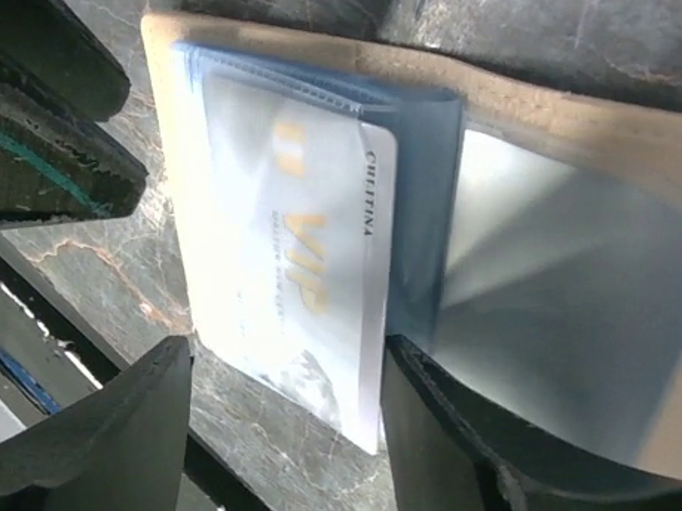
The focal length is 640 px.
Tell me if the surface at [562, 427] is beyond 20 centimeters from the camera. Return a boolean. false
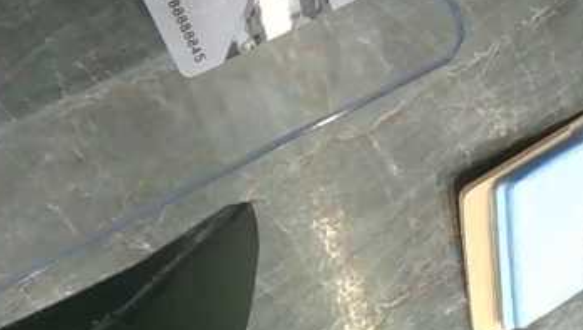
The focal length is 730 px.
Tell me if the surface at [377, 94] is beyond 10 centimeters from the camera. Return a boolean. true
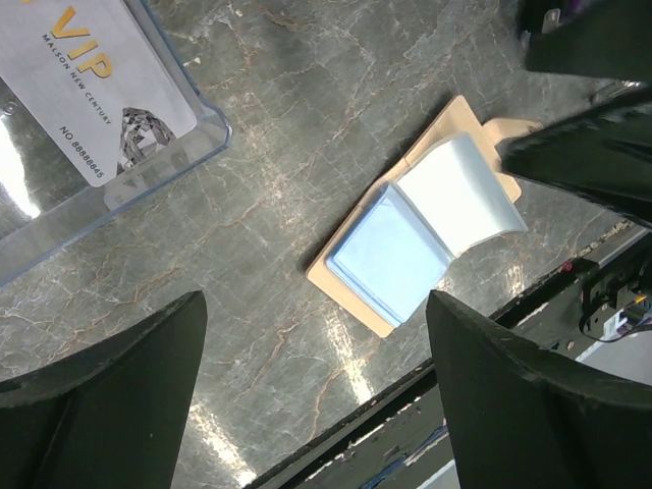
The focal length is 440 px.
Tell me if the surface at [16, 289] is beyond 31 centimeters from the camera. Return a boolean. false
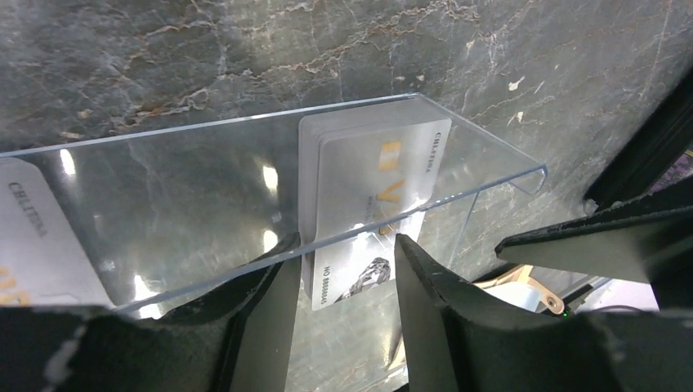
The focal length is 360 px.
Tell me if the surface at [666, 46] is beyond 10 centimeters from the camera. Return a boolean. true
